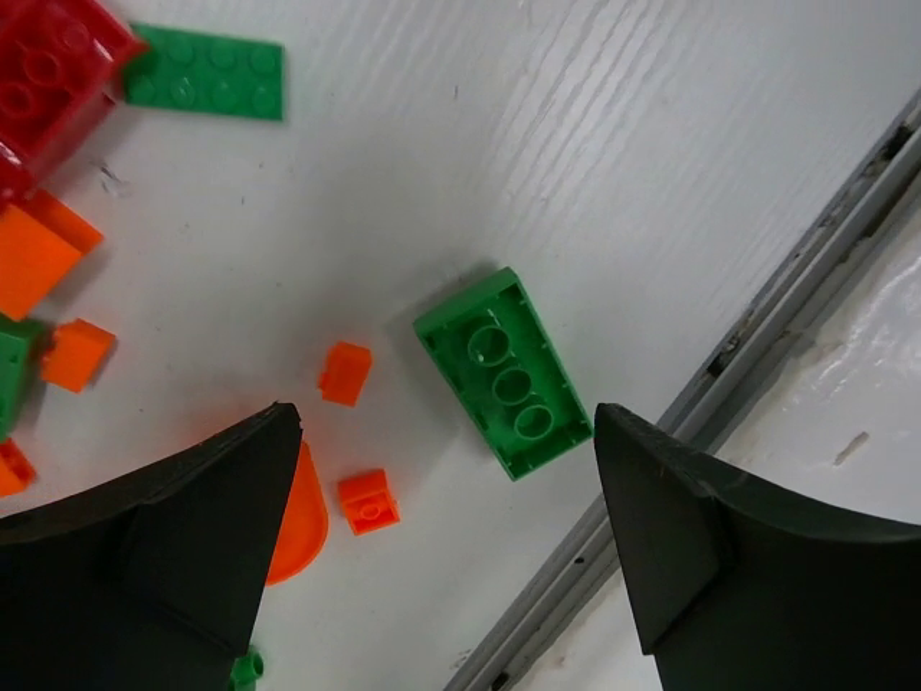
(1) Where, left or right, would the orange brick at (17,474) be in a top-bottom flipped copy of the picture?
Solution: Left
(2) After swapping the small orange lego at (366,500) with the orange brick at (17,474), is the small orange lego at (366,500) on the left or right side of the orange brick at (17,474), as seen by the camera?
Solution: Left
